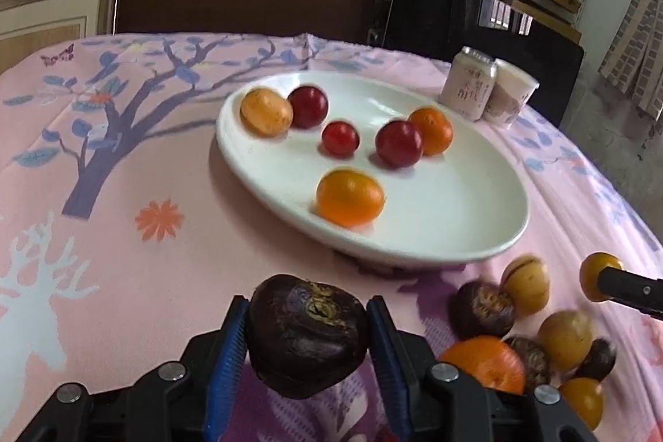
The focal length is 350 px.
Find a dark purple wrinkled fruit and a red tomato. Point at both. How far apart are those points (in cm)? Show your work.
Dark purple wrinkled fruit: pixel (307, 333), depth ≈ 10.1 cm
Red tomato: pixel (399, 143), depth ≈ 26.5 cm
Gap in the image plane ≈ 11.9 cm
Depth gap = 26.5 − 10.1 = 16.4 cm
Total distance = √(gap in the image plane² + depth gap²) = √(11.9² + 16.4²) = 20.3 cm
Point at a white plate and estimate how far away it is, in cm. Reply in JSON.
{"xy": [456, 207], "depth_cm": 26.2}
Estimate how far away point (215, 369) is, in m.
0.078
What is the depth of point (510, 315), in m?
0.176
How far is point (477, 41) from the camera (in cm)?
102.7
